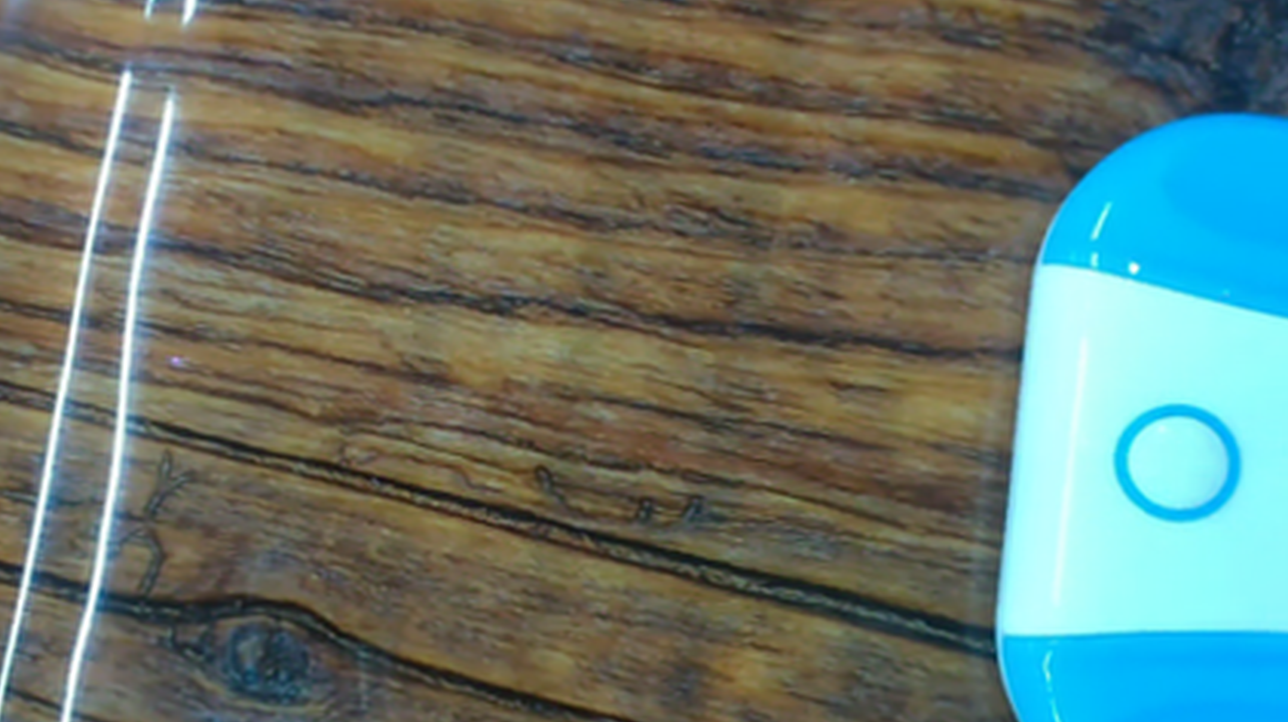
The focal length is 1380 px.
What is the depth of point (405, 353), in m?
0.344
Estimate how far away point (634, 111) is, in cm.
34.8
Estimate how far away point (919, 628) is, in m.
0.337
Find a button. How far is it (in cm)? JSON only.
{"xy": [1176, 460], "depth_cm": 31.0}
